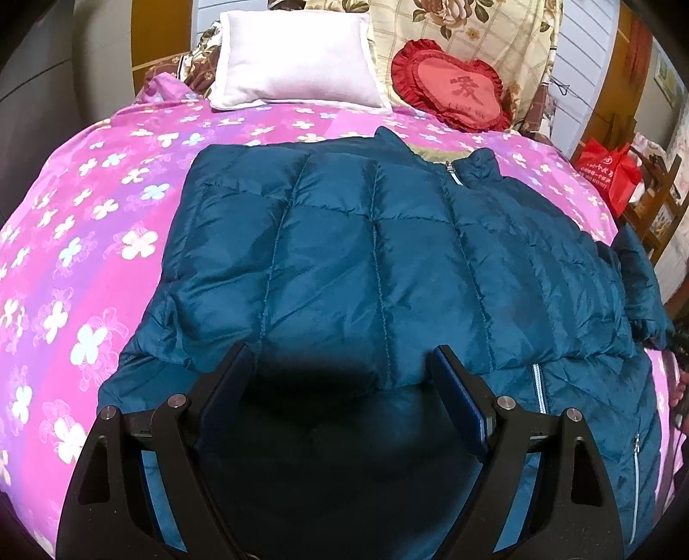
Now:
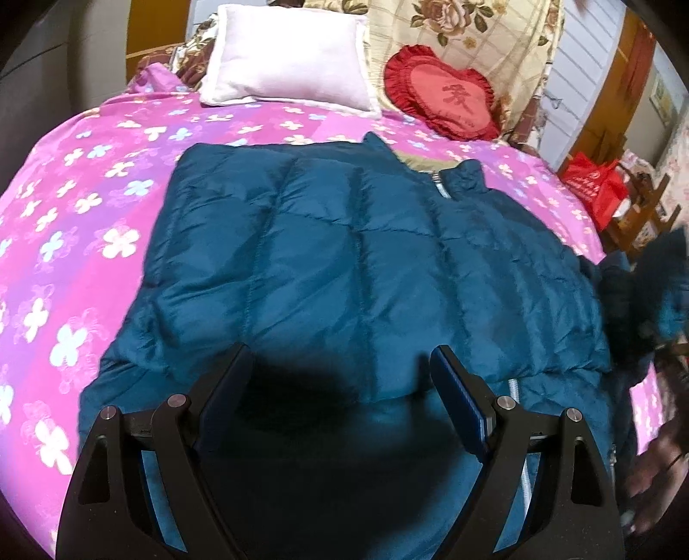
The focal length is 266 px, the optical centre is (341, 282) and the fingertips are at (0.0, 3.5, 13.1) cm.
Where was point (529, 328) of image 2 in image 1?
[550, 312]
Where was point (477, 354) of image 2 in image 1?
[498, 338]
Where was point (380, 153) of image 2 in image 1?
[393, 146]
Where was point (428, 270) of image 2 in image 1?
[446, 255]
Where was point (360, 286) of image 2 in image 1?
[378, 273]
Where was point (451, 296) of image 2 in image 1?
[470, 280]
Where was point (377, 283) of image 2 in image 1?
[394, 270]
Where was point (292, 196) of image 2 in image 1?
[307, 189]
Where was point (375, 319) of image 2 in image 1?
[394, 305]
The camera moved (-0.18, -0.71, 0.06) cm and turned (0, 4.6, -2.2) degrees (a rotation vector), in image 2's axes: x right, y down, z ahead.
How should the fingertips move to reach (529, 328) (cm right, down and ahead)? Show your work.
In image 1: (550, 312)
Lens distortion: too large to triangulate
Depth ≈ 15.3 cm
Right of the camera ≈ 13.4 cm
Down from the camera ≈ 3.3 cm
From the fingertips = (right, down, depth) − fingertips = (13.4, 3.3, 15.3) − (0.0, 3.5, 13.1) = (13.4, -0.2, 2.2) cm
Between the fingers? no
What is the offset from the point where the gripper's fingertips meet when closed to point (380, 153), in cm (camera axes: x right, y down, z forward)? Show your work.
In image 1: (393, 146)
Lens distortion: too large to triangulate
Depth ≈ 29.8 cm
Right of the camera ≈ 4.9 cm
Down from the camera ≈ -15.9 cm
From the fingertips = (right, down, depth) − fingertips = (4.9, -15.9, 29.8) − (0.0, 3.5, 13.1) = (4.9, -19.4, 16.7) cm
Between the fingers? no
